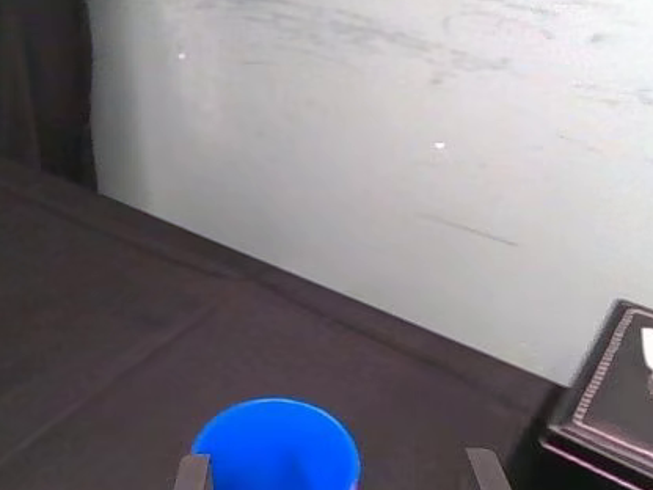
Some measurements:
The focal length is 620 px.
Query: Please determine whether the spot at (369, 440) is closer to the camera than the spot at (592, 200).
[A] Yes
[B] No
Result: A
Query: Give the 3D distance separating the spot at (113, 371) and the spot at (437, 465).
[A] 22.2 centimetres
[B] 35.1 centimetres
[C] 14.1 centimetres
[D] 8.9 centimetres
Result: A
Query: Between the spot at (592, 200) and the spot at (468, 423), how far is it?
[A] 32.6 centimetres
[B] 19.2 centimetres
[C] 55.4 centimetres
[D] 94.2 centimetres
Result: A
Query: At what distance from the camera does the spot at (468, 423) appear?
[A] 39.5 centimetres
[B] 62.7 centimetres
Result: A
Query: how far is the spot at (369, 440) from the spot at (496, 212) in real life
[A] 38.1 centimetres
[B] 92.0 centimetres
[C] 142.9 centimetres
[D] 59.2 centimetres
Result: A
